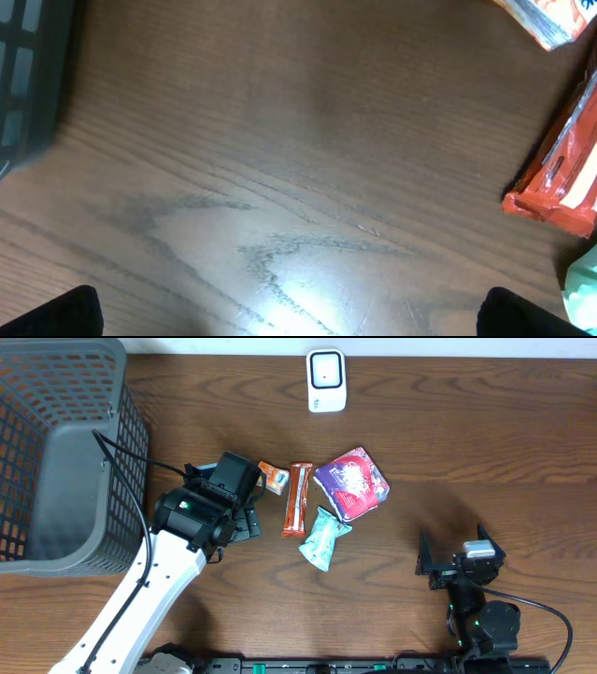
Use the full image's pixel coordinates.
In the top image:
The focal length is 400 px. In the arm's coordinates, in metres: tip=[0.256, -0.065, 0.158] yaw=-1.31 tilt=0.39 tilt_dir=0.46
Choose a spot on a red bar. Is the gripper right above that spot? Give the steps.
Red bar: at (590, 132)
Going straight down, the gripper lands at: (307, 200)
Error right in the picture ~ 0.158 m
Error up in the picture ~ 0.046 m
Picture right, in the arm's axes = (cos(yaw), sin(yaw)) = (cos(-1.31), sin(-1.31)) = (0.258, -0.966)
Picture up, in the arm's axes = (-sin(yaw), cos(yaw)) = (0.966, 0.258)
Move = error right * picture right + error up * picture up = 0.158 * (0.258, -0.966) + 0.046 * (0.966, 0.258) = (0.085, -0.141) m
New position = tip + move = (0.256, -0.065) + (0.085, -0.141) = (0.341, -0.206) m
Length of the move = sqrt(0.085**2 + (-0.141)**2) = 0.165 m
Lined up (within 0.02 m)? 0.165 >= 0.02, so no
